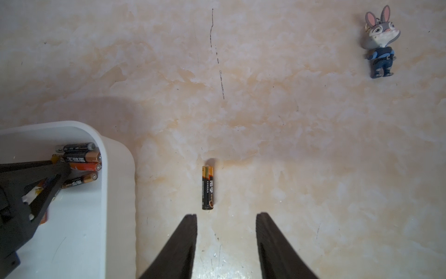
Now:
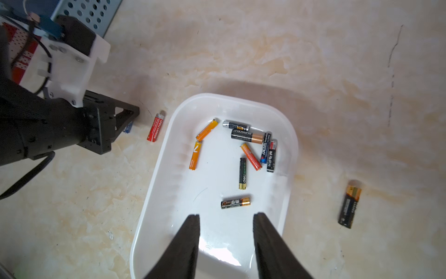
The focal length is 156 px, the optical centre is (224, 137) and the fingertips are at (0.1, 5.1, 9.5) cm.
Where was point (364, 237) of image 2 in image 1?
[230, 210]
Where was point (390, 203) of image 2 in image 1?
[242, 167]
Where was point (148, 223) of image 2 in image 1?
out of view
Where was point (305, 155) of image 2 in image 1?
[161, 154]
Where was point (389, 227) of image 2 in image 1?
[246, 189]
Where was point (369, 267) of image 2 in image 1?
[241, 236]
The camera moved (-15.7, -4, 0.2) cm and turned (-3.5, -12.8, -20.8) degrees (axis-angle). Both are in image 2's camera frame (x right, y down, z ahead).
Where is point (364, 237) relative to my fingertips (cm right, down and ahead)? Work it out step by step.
Same point in image 1: (230, 210)
Lens distortion: small
Without the rotation = (230, 210) rotated by (3.5, 12.8, 20.8) degrees = (240, 203)
Disparity in x = 240 - 364 = -124 px
Pixels from centre = 240 - 224 = 16 px
Depth = (focal length · move right - pixels from centre · move ahead) / disparity = (156 · (-15.7) - 16 · 0.2) / (-124) = (-2449.2 - 3.2) / (-124) = -2452.4 / (-124) = 19.8 cm
Right of the camera ≈ 17.7 cm
Down from the camera ≈ 11.9 cm
Offset = (right, down, depth) - fingertips = (17.7, 11.9, 19.8) - (0.1, 5.1, 9.5) = (17.6, 6.8, 10.3) cm
Would the fingertips close on that exact spot? no
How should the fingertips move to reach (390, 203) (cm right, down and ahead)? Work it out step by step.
Same point in image 1: (242, 167)
Lens distortion: small
Without the rotation = (242, 167) rotated by (3.5, 12.8, 20.8) degrees = (267, 169)
Disparity in x = 267 - 390 = -123 px
Pixels from centre = 267 - 224 = 43 px
Depth = (focal length · move right - pixels from centre · move ahead) / disparity = (156 · (-15.7) - 43 · 0.2) / (-123) = (-2449.2 - 8.6) / (-123) = -2457.8 / (-123) = 20.0 cm
Right of the camera ≈ 21.3 cm
Down from the camera ≈ 7.9 cm
Offset = (right, down, depth) - fingertips = (21.3, 7.9, 20.0) - (0.1, 5.1, 9.5) = (21.2, 2.8, 10.5) cm
Would the fingertips close on that exact spot? no
